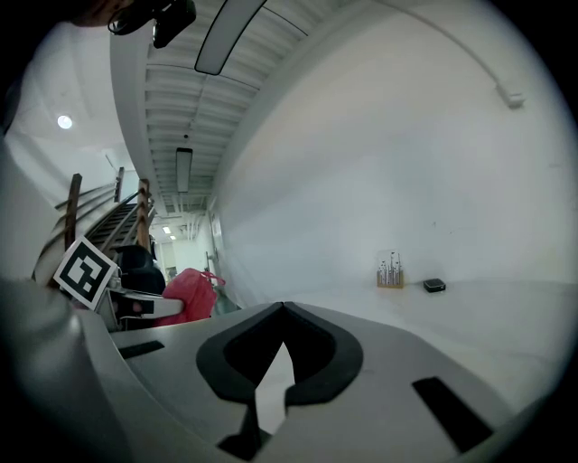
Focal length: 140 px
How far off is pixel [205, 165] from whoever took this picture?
203.9 cm
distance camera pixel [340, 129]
52.6 cm
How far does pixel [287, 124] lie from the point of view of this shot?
77.6 cm
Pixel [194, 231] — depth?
356.9 cm
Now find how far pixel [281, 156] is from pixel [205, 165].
194.9 cm
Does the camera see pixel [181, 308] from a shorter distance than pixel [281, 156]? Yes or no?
yes
